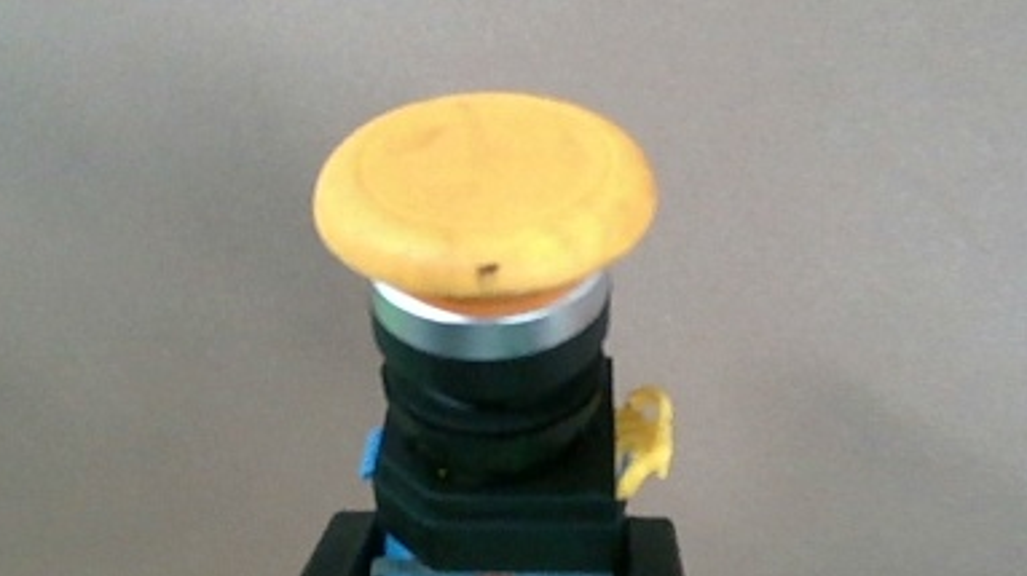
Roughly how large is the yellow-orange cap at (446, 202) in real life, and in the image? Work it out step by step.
Actual size: about 3.7 cm
Edges: (315, 202), (655, 202)
Apparent size = 655 - 315 = 340 px
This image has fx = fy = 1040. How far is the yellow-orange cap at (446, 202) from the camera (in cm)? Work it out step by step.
Distance from the camera = focal length * actual size / apparent size = 1040 * 3.7 / 340 = 11.3 cm
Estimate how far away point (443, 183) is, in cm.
11.3
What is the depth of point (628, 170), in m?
0.117
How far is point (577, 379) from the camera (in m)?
0.126
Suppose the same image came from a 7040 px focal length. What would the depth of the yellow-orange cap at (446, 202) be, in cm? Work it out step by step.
Distance from the camera = focal length * actual size / apparent size = 7040 * 3.7 / 340 = 76.6 cm
